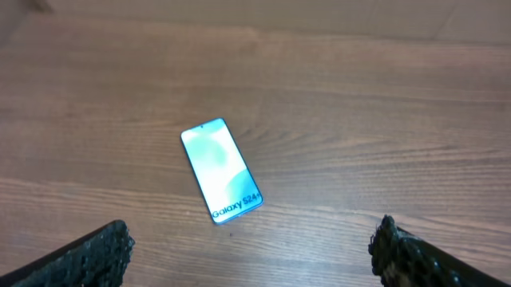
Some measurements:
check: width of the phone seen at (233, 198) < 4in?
Yes
